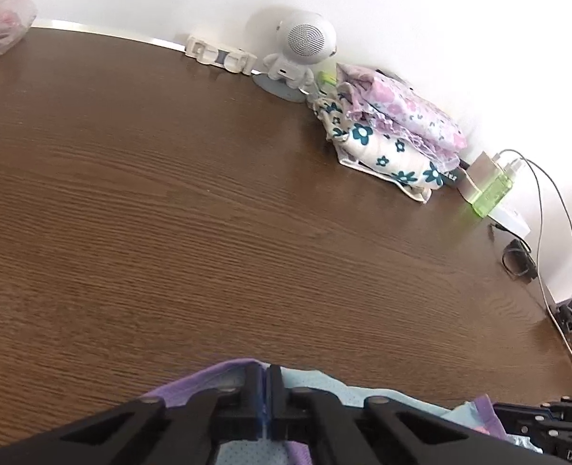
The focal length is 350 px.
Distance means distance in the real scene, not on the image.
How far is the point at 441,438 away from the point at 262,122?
1.174ft

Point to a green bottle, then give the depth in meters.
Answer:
[494, 189], 0.529 meters

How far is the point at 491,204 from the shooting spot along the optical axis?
53.9 cm

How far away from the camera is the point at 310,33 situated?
1.363 feet

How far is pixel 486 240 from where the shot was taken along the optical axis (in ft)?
1.586

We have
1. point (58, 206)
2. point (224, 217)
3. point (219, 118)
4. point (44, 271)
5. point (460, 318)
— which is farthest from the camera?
point (219, 118)

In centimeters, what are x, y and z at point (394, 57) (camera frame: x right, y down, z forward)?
(17.8, -29.2, 50.7)

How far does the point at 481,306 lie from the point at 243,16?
49.5cm

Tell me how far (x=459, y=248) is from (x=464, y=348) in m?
0.167

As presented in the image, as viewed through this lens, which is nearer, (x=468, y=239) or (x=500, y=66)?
(x=468, y=239)

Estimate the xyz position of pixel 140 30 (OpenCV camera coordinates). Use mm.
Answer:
(-210, -319, 441)

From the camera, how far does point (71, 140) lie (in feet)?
0.739

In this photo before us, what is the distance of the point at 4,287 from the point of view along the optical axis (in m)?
0.130

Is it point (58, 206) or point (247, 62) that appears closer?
point (58, 206)

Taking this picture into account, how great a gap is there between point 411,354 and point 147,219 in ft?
0.654

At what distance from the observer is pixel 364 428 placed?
0.083 metres

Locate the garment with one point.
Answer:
(310,381)

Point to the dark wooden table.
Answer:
[167,208]

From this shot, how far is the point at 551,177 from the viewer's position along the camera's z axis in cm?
66.3

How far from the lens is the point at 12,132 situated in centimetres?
20.5
